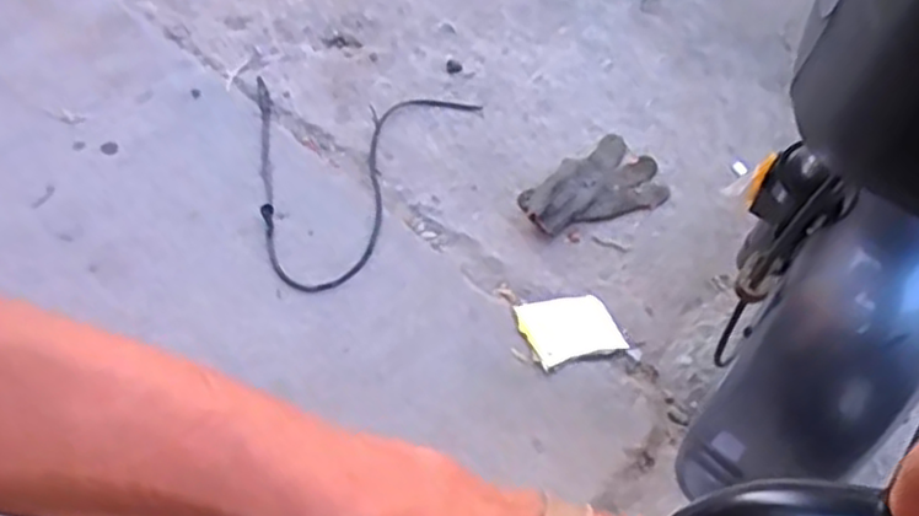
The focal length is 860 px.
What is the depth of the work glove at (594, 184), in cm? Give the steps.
Endpoints: (530, 220), (652, 158)
True span ≈ 15.7 cm
Span in the image = √((652 - 530)² + (220 - 158)²) = 137 px
Depth = focal length × true span / span in the image = 860 × 15.7 / 137 = 98.6 cm
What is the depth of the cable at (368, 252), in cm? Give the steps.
Endpoints: (259, 107), (482, 107)
True span ≈ 24.8 cm
Span in the image = 482 - 259 = 223 px
Depth = focal length × true span / span in the image = 860 × 24.8 / 223 = 95.6 cm
